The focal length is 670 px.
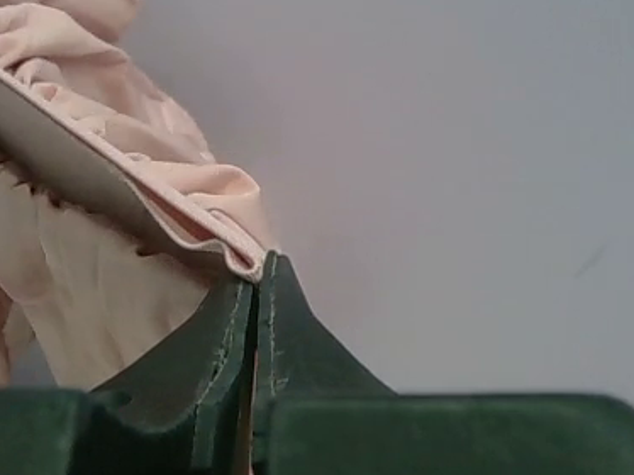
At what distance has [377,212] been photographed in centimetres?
35.0

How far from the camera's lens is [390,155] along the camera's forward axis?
0.337 m

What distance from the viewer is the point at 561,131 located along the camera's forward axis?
0.309 metres

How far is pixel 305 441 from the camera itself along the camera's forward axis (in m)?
0.033

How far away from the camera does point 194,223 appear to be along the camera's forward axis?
0.135 m

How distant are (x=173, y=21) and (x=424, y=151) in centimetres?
14.7

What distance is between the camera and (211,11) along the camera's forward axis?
335mm

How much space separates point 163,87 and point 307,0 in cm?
9.4

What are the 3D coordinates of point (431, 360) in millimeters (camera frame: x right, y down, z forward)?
(62, 66, 374)

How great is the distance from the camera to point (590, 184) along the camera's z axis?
12.32 inches

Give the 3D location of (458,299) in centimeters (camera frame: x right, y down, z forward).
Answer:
(7.3, 3.2, 35.5)

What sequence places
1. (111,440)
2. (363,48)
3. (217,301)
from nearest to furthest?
(111,440)
(217,301)
(363,48)

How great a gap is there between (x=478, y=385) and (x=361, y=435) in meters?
0.354

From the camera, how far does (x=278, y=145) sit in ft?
1.155

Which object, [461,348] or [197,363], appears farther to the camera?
[461,348]

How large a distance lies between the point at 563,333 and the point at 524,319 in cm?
1.9

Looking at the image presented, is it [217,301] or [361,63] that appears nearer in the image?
[217,301]

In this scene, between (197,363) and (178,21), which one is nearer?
(197,363)

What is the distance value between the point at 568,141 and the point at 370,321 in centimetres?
14.1

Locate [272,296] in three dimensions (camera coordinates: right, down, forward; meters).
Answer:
(-0.008, 0.010, 0.117)

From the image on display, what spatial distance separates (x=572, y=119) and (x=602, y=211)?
45 millimetres

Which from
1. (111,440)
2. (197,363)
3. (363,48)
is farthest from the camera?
(363,48)

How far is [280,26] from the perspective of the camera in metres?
0.328
